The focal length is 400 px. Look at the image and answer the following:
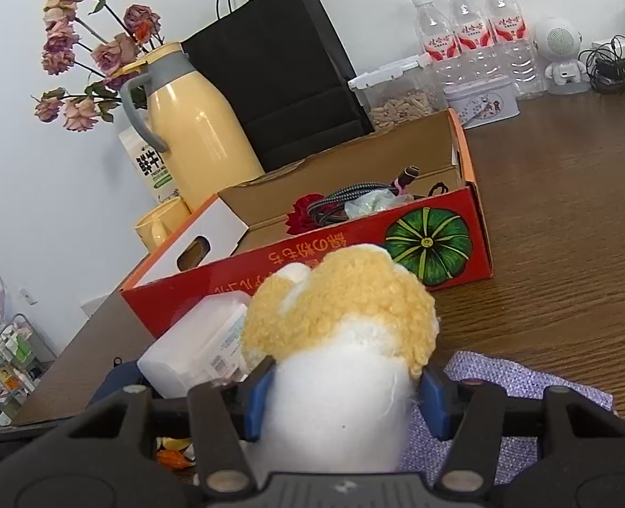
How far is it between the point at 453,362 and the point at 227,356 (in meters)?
0.14

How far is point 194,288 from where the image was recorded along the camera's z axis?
31.8cm

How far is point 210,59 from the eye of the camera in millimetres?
638

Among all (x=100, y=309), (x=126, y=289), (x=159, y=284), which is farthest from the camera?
(x=100, y=309)

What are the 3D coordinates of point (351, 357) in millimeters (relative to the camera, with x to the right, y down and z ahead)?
(11, 30, 111)

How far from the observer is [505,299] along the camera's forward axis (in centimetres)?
22.9

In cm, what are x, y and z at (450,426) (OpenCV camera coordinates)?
(3.4, 4.3, 8.9)

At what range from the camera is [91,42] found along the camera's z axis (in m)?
0.76

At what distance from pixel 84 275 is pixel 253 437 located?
1374 millimetres

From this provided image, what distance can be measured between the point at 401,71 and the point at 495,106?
151 mm

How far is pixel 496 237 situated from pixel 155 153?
622 millimetres

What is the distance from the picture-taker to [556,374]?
166mm

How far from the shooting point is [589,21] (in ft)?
1.60

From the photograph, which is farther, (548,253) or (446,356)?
(548,253)

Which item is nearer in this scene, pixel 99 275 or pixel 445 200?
pixel 445 200

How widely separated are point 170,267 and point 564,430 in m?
0.41

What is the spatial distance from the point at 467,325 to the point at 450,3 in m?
0.59

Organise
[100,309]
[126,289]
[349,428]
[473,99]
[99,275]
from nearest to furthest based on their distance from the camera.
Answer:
[349,428] < [126,289] < [473,99] < [100,309] < [99,275]

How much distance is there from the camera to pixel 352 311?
0.12m

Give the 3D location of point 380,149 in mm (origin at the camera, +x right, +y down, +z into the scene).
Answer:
(77, -121, 446)

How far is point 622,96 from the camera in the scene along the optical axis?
16.88 inches

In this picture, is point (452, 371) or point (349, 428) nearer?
point (349, 428)

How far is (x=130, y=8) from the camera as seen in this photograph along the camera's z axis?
53.2cm
